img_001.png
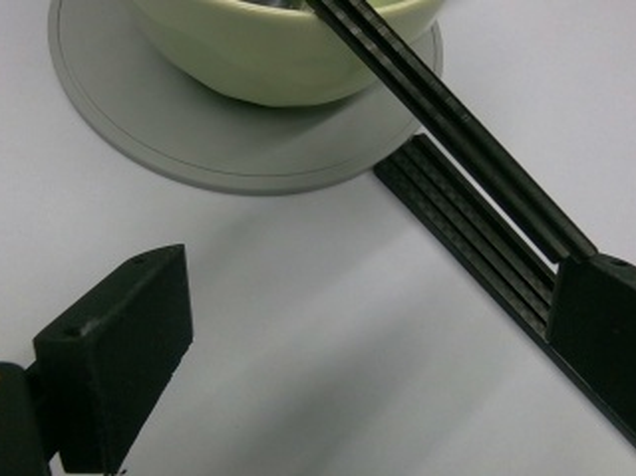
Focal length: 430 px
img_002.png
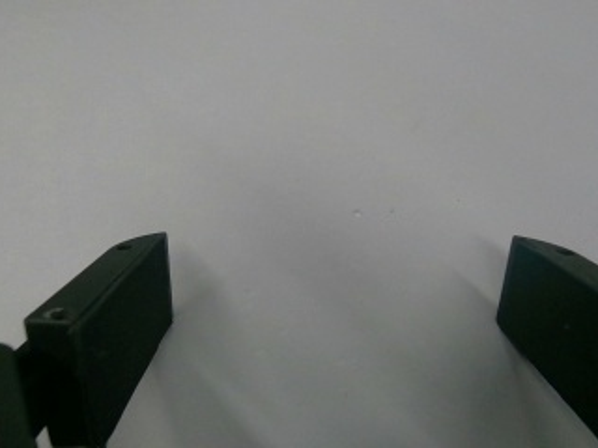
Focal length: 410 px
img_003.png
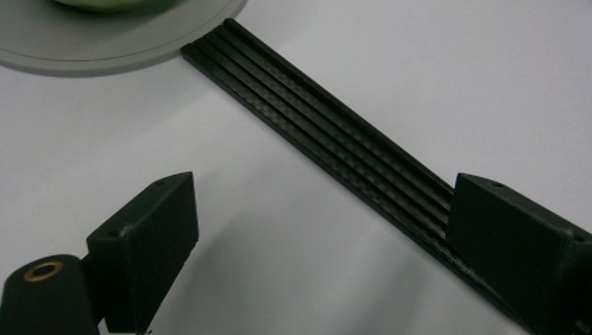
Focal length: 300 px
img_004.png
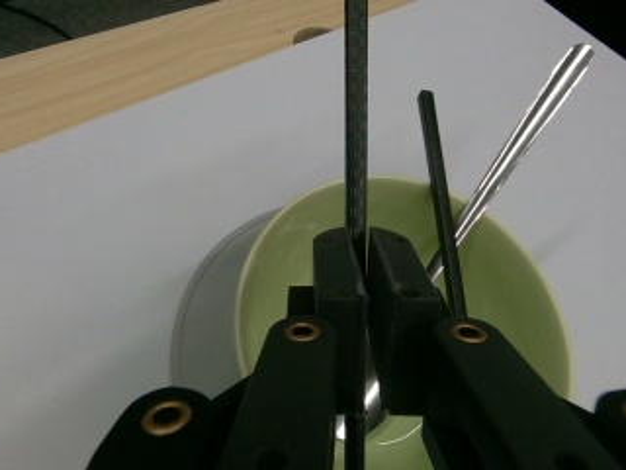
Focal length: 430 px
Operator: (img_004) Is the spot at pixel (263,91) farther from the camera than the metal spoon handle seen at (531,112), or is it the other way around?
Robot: The spot at pixel (263,91)
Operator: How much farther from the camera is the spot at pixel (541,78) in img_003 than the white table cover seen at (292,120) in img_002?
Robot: 2.5 centimeters
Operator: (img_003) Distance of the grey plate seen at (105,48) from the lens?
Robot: 14.0 centimeters
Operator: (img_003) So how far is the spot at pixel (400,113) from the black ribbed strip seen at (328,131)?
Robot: 3.7 centimeters
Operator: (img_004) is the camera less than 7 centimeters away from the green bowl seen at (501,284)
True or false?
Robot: False
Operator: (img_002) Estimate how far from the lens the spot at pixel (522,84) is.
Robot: 14.0 centimeters
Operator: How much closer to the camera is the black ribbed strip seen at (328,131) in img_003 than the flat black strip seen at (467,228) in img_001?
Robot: 3.0 centimeters
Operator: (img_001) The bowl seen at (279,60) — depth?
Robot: 11.4 centimeters
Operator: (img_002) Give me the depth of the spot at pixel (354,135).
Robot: 13.0 centimeters
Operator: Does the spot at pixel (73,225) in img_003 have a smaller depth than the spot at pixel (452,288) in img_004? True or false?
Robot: True
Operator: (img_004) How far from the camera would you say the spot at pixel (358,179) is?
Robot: 10.5 centimeters
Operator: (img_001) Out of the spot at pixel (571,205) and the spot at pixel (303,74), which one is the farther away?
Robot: The spot at pixel (571,205)
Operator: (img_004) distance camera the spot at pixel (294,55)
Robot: 30.7 centimeters
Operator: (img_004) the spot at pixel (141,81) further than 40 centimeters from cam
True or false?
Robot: False
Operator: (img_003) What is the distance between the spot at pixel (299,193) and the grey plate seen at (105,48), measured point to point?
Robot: 11.4 centimeters
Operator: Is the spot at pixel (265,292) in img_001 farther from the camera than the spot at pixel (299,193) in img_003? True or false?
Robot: True
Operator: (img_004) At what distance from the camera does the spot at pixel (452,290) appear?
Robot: 14.5 centimeters
